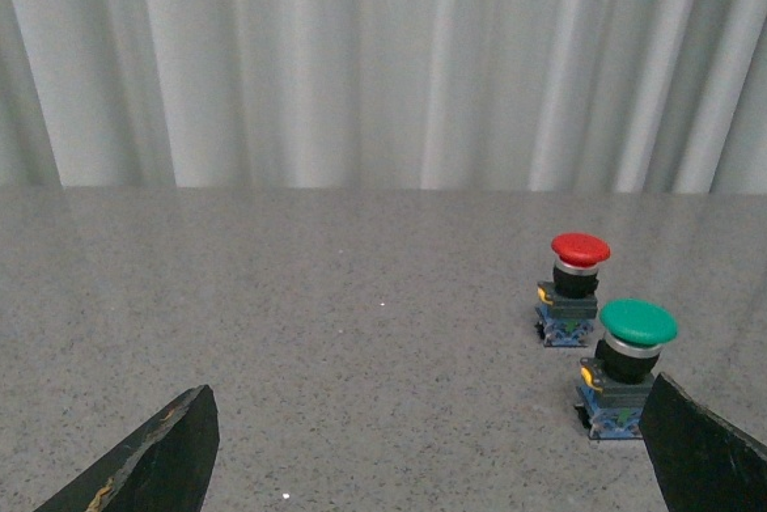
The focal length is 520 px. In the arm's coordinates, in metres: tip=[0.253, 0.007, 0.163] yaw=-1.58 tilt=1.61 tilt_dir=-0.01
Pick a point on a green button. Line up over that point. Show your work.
Green button: pixel (640, 322)
Where the gripper would land: below the picture
Offset right in the picture: about 0.132 m
Offset up in the picture: about 0.151 m
Picture right, in the arm's axes = (cos(yaw), sin(yaw)) = (cos(-1.58), sin(-1.58)) = (-0.009, -1.000)
Picture up, in the arm's axes = (-sin(yaw), cos(yaw)) = (1.000, -0.009)
Move = offset right * picture right + offset up * picture up = 0.132 * (-0.009, -1.000) + 0.151 * (1.000, -0.009) = (0.150, -0.133) m
New position = tip + move = (0.253, 0.007) + (0.150, -0.133) = (0.403, -0.126) m
Distance to move = sqrt(0.150^2 + (-0.133)^2) = 0.200 m
Lined up before moving (within 0.02 m)? 0.200 >= 0.02, so no
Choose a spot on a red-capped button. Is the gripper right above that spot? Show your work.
Red-capped button: pixel (579, 250)
Where the gripper would land: below the picture
Offset right in the picture: about 0.128 m
Offset up in the picture: about 0.236 m
Picture right, in the arm's axes = (cos(yaw), sin(yaw)) = (cos(-1.58), sin(-1.58)) = (-0.009, -1.000)
Picture up, in the arm's axes = (-sin(yaw), cos(yaw)) = (1.000, -0.009)
Move = offset right * picture right + offset up * picture up = 0.128 * (-0.009, -1.000) + 0.236 * (1.000, -0.009) = (0.235, -0.130) m
New position = tip + move = (0.253, 0.007) + (0.235, -0.130) = (0.488, -0.123) m
Distance to move = sqrt(0.235^2 + (-0.130)^2) = 0.269 m
Lined up (within 0.02 m)? 0.269 >= 0.02, so no
